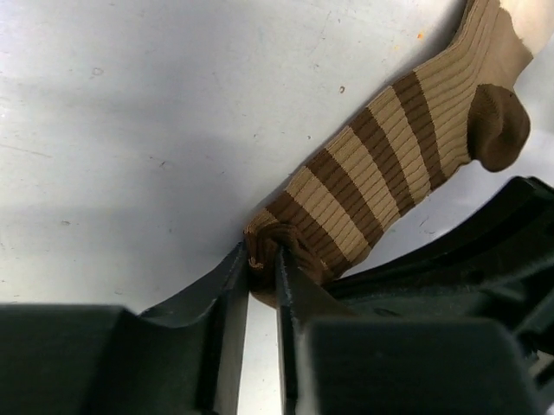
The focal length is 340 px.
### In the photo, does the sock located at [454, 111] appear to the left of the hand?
No.

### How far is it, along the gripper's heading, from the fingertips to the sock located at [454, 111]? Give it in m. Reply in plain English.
Along the tool axis, the sock located at [454, 111] sits beyond the tool tip by 0.063 meters.

